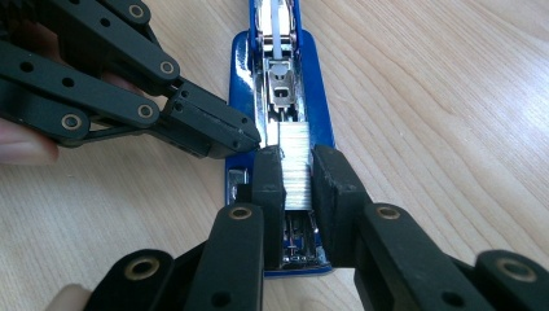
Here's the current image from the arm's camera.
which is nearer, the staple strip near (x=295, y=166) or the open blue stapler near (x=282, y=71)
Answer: the staple strip
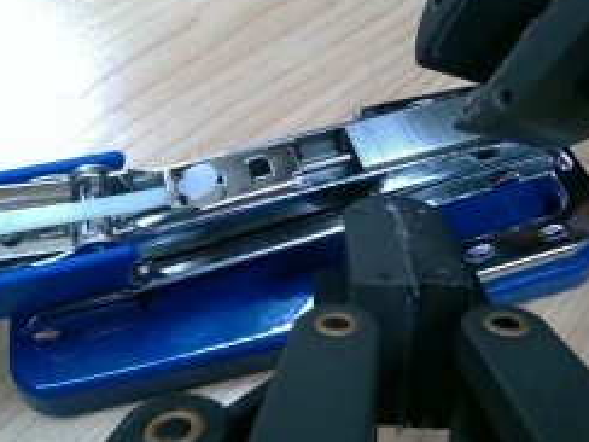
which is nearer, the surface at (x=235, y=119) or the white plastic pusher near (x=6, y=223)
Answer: the white plastic pusher near (x=6, y=223)
